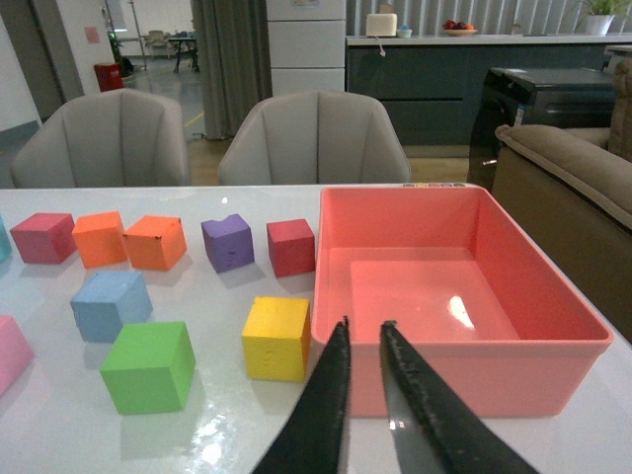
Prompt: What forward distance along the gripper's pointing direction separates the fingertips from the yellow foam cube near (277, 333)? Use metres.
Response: About 0.211 m, forward only.

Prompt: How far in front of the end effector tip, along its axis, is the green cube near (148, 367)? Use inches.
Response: Something like 6.7 in.

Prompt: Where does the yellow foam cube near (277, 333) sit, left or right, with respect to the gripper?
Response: Hmm, left.

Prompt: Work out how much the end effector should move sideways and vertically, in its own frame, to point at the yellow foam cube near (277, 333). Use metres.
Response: Shift 0.046 m to the left and 0.200 m down.

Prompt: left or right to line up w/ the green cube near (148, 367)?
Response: For the green cube near (148, 367), it's left.

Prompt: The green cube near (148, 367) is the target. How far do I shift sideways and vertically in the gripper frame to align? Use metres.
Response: The sideways and vertical offset from the gripper's axis to the green cube near (148, 367) is 0.159 m to the left and 0.204 m down.

